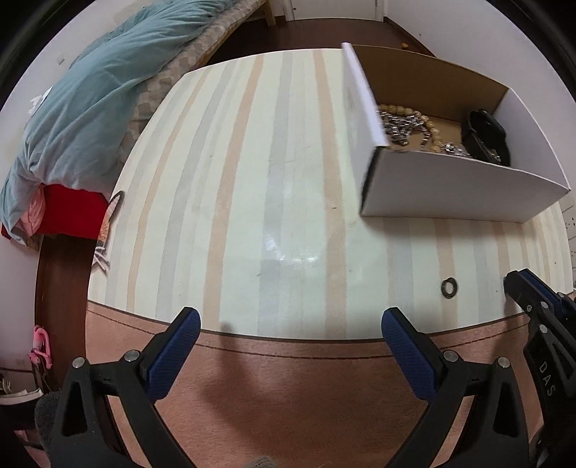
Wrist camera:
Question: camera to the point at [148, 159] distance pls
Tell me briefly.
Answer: Looking through the camera, the point at [148, 159] is about 0.203 metres away.

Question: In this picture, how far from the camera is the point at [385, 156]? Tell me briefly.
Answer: From the viewpoint of this photo, the point at [385, 156] is 0.082 metres away.

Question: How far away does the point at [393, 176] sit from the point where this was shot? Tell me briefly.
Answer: Looking through the camera, the point at [393, 176] is about 0.095 metres away.

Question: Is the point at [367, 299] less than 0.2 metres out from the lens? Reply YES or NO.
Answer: YES

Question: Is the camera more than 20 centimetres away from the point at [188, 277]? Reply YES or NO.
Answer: NO

